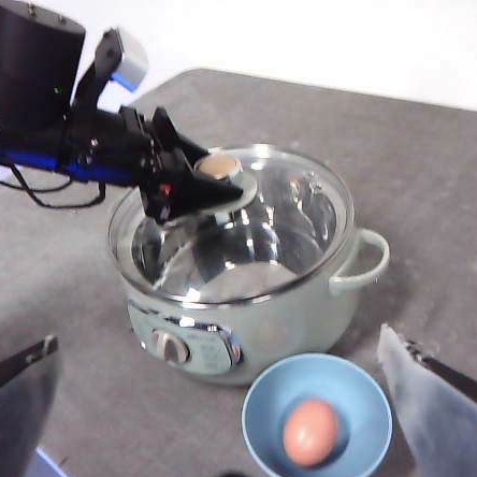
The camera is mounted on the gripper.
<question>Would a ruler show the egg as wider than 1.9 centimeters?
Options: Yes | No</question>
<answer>Yes</answer>
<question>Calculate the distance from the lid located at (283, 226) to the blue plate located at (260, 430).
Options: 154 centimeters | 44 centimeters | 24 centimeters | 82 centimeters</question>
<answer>24 centimeters</answer>
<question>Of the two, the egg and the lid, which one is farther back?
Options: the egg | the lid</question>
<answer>the lid</answer>
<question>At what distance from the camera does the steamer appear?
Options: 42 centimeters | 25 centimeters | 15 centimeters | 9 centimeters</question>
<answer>42 centimeters</answer>
